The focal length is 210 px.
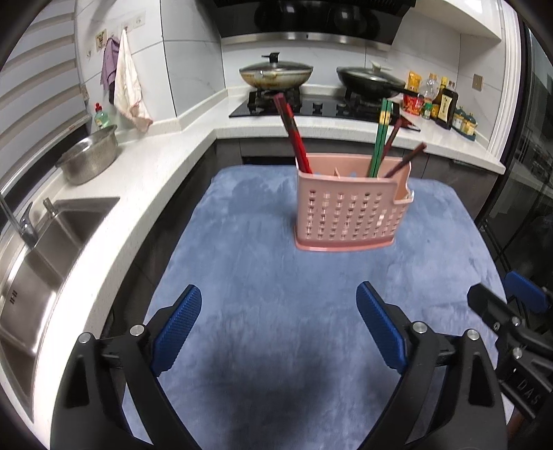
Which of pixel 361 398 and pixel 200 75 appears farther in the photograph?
pixel 200 75

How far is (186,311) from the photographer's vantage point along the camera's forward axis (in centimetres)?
9.1

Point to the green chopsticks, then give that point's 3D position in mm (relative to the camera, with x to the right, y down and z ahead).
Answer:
(380,138), at (153, -127, 270)

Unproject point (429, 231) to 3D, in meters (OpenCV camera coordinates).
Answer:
(0.329, 0.014, 0.372)

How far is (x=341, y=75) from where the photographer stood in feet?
2.370

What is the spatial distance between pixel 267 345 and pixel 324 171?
0.265 metres

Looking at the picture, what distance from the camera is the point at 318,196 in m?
0.278

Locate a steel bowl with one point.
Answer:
(88, 159)

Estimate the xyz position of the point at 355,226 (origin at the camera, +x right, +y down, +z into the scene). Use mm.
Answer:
(120, 2, 313)

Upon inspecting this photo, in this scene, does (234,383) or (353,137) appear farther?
(353,137)

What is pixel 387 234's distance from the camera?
33.8cm

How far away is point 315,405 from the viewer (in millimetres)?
190

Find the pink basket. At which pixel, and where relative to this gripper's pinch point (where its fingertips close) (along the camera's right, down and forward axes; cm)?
(349, 211), offset (10.5, -5.4, 16.5)

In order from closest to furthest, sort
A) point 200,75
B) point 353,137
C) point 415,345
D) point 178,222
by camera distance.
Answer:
point 415,345 → point 178,222 → point 353,137 → point 200,75

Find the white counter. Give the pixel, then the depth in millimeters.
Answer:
[145, 173], 462 millimeters

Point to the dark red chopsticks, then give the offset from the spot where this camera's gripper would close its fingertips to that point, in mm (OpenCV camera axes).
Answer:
(404, 161), offset (161, -114, 94)

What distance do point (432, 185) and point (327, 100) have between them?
67.1 cm

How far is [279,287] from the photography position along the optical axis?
31.4 cm

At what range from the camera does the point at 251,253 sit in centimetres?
35.9

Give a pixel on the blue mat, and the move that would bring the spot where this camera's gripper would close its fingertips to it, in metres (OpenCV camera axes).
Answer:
[263,277], offset (-0.021, 0.048, 0.196)

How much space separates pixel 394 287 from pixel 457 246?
214 mm

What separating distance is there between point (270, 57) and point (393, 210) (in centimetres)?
79.6

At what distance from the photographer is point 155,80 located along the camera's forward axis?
51.9 cm
